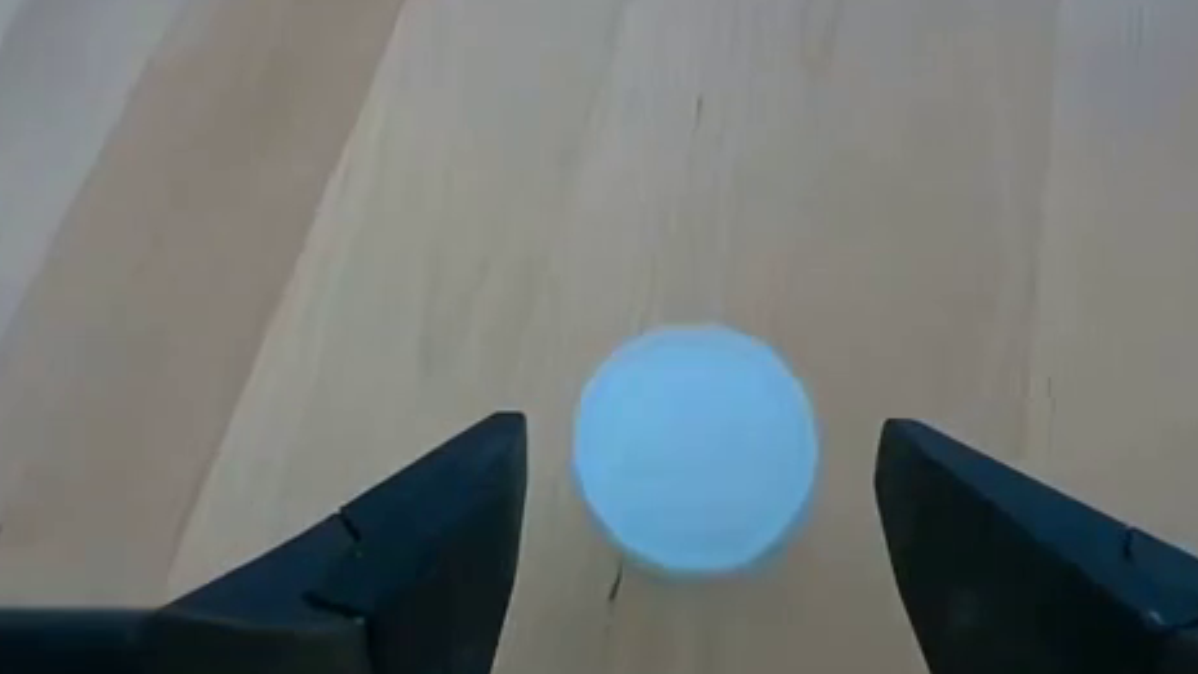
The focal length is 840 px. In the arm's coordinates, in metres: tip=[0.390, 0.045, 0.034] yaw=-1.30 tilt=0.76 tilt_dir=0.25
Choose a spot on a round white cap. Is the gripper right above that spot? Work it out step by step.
Round white cap: pixel (695, 453)
Spot straight below the gripper: (707, 458)
Offset right in the picture ≈ -0.004 m
Offset up in the picture ≈ -0.005 m
Picture right, in the arm's axes = (cos(yaw), sin(yaw)) = (cos(-1.30), sin(-1.30)) = (0.267, -0.964)
Picture up, in the arm's axes = (-sin(yaw), cos(yaw)) = (0.964, 0.267)
Move = offset right * picture right + offset up * picture up = -0.004 * (0.267, -0.964) + (-0.005) * (0.964, 0.267) = (-0.006, 0.003) m
Goal = tip + move = (0.390, 0.045) + (-0.006, 0.003) = (0.384, 0.048) m
Length of the move = sqrt((-0.006)^2 + 0.003^2) = 0.007 m
Lined up (within 0.02 m)? 0.007 < 0.02, so yes
